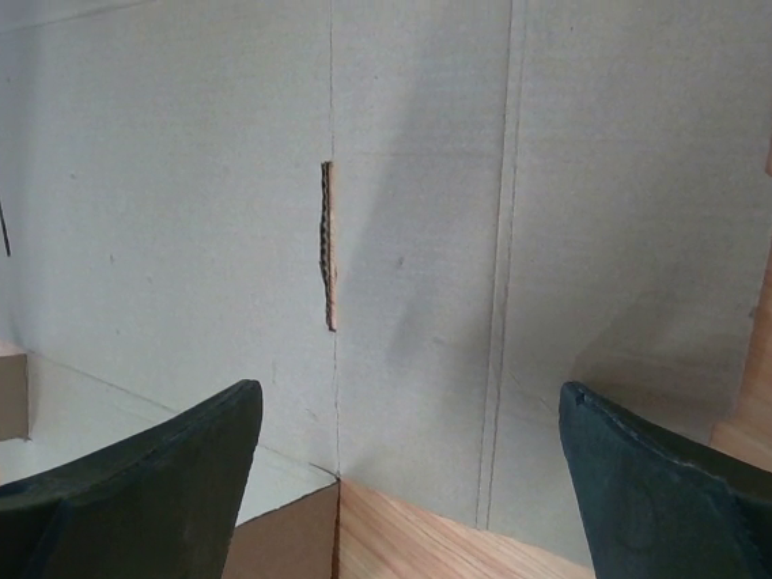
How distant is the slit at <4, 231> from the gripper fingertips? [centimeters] 30.7 cm.
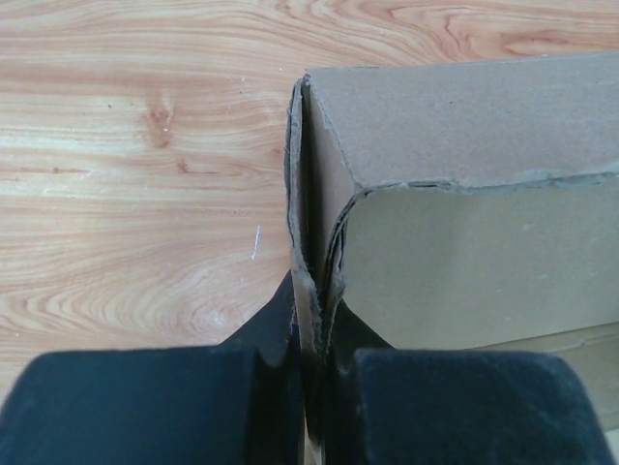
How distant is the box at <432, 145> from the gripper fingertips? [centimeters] 8.2 cm.
